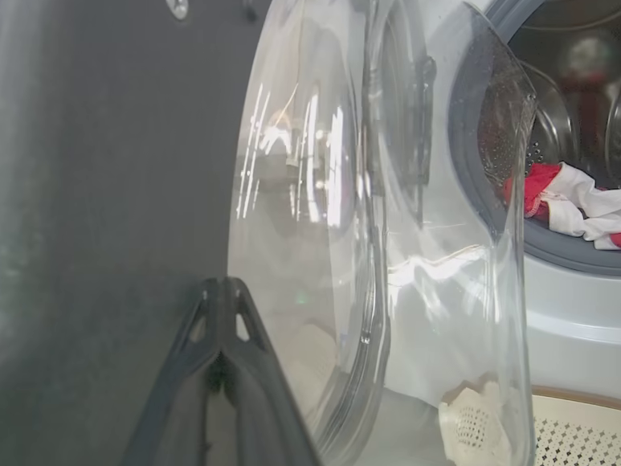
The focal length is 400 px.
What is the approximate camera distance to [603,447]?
20.85 inches

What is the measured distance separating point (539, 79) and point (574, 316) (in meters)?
0.399

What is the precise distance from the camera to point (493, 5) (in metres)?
0.359

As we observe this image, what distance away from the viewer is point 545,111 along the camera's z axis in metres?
0.710

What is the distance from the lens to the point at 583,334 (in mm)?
487

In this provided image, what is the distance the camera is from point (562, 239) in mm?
474

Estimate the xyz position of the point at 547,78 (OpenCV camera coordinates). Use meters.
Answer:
(0.378, -0.250, 0.688)

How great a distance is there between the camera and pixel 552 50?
2.170 feet

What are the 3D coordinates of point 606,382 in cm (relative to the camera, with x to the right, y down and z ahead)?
(33.3, 17.0, 50.4)

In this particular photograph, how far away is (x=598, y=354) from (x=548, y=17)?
1.557ft

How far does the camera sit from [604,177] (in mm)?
715

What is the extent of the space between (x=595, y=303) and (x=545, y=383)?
12.3 centimetres

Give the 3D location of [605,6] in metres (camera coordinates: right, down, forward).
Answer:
(0.407, -0.315, 0.589)

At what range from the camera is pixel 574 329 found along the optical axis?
19.38 inches

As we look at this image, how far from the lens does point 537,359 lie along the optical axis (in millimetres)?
520
